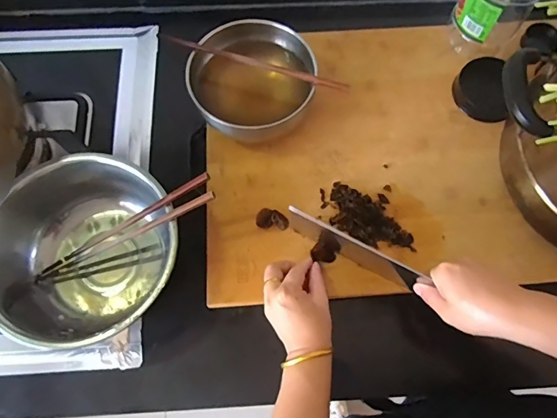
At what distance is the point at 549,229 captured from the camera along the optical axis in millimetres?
438

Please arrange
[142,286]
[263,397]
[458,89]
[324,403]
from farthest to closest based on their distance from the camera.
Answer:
[458,89]
[142,286]
[263,397]
[324,403]

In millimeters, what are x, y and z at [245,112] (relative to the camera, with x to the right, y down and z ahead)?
(-42, -126, 546)

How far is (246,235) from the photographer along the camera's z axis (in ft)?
1.627

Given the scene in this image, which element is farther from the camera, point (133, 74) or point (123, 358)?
point (133, 74)

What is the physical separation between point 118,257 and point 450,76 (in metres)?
0.500

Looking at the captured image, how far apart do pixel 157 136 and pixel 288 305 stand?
320 mm

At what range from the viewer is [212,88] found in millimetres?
533

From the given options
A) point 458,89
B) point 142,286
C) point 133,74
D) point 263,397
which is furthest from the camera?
point 133,74

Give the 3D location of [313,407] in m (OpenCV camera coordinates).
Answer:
(0.032, 0.182, 0.358)

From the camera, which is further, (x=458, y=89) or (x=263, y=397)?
(x=458, y=89)

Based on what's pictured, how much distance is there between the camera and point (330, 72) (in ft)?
1.906

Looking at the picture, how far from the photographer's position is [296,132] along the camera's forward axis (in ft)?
1.769

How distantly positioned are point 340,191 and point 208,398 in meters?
0.291

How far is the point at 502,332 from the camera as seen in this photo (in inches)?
13.04

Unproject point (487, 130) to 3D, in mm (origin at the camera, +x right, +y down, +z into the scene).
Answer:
(274, -103, 520)

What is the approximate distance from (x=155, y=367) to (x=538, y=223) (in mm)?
473

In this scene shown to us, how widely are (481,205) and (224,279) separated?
33.4 centimetres

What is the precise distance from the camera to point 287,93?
1.792 ft

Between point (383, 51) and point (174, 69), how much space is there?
0.306m

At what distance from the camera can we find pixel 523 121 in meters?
0.346

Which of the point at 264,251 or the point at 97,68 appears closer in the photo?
the point at 264,251

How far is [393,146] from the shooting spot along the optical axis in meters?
0.529
